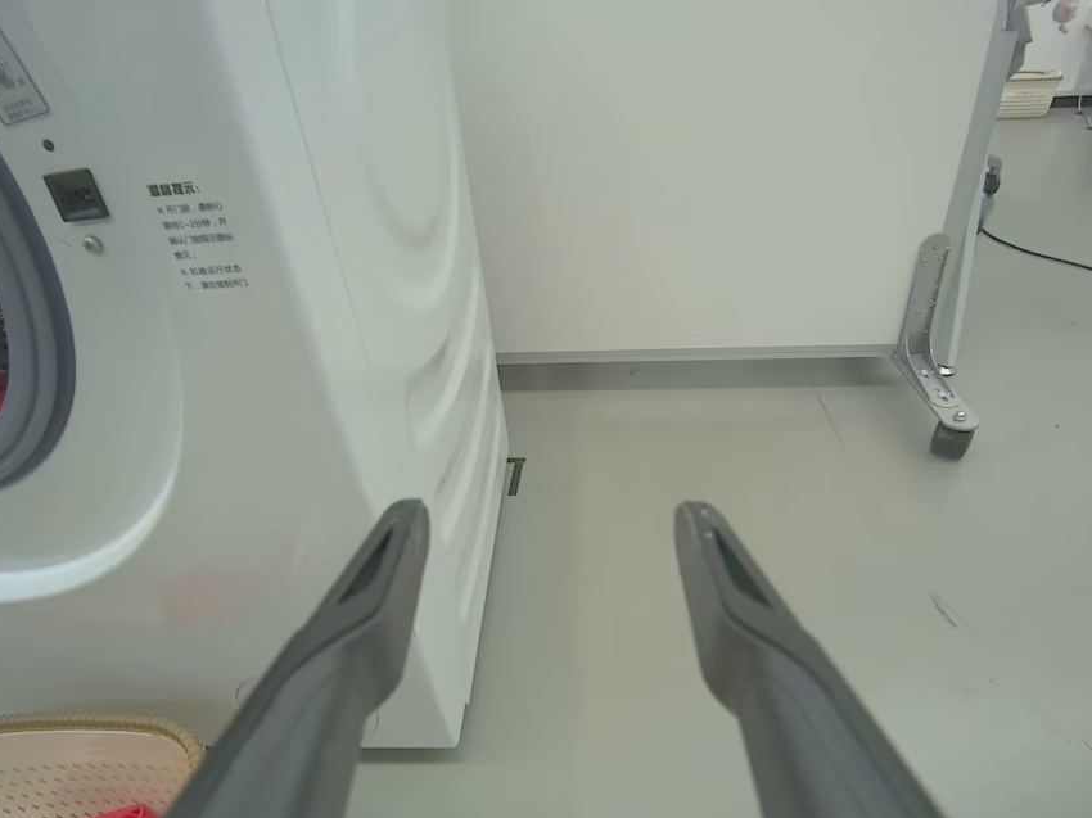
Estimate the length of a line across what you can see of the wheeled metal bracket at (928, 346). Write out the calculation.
Real span: about 24.8 cm
Edges: (916, 263), (945, 456)
Span in the image = sqrt((945 - 916)^2 + (456 - 263)^2) = 195 px
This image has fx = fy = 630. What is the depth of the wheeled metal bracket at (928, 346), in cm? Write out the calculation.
Depth = focal length * real span / span in the image = 630 * 24.8 / 195 = 80.1 cm
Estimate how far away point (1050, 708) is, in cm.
50.0
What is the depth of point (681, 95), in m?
0.701
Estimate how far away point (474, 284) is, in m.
0.637
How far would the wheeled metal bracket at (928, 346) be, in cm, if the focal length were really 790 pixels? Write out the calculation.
Depth = focal length * real span / span in the image = 790 * 24.8 / 195 = 100.5 cm
